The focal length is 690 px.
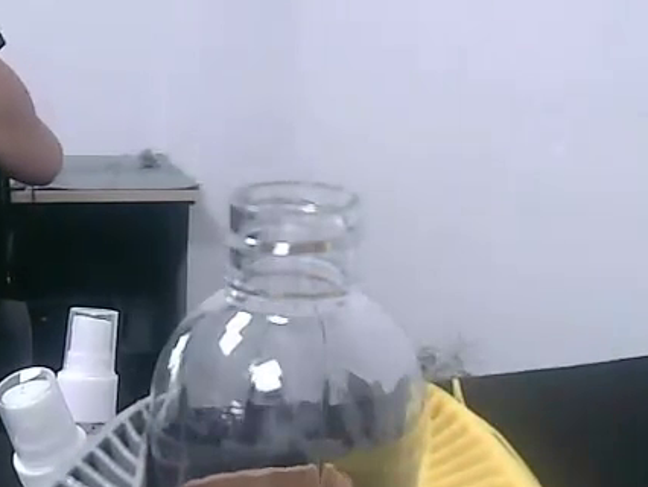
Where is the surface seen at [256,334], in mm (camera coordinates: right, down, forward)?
(-10, 13, 99)

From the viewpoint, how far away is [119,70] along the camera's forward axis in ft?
5.637

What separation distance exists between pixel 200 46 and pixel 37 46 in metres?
0.390

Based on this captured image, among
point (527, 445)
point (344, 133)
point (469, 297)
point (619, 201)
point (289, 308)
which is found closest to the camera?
point (289, 308)

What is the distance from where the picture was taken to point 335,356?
3.86 inches

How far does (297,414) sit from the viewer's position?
0.311ft

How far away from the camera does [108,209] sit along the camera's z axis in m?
1.616

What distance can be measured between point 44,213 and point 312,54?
71.8cm

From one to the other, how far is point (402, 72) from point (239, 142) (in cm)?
60.1

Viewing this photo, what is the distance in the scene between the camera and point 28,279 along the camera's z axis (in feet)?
5.321

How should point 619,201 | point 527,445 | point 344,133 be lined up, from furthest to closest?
point 344,133 → point 619,201 → point 527,445

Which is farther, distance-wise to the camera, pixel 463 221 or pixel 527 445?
pixel 463 221

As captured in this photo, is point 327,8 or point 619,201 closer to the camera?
point 619,201

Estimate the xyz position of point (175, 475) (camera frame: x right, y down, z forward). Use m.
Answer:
(-0.022, 0.034, 0.099)

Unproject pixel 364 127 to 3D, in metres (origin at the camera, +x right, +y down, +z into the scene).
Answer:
(0.079, -0.230, 1.393)

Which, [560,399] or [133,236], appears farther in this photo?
[133,236]

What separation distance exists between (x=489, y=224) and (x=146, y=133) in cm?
102.4

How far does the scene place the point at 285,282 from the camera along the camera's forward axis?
100mm

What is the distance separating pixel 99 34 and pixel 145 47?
0.112 metres

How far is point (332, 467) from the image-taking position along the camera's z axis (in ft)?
0.313

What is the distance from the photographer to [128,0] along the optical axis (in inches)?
66.45

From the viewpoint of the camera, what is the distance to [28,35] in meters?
1.651

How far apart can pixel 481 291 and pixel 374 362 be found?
100.9 centimetres
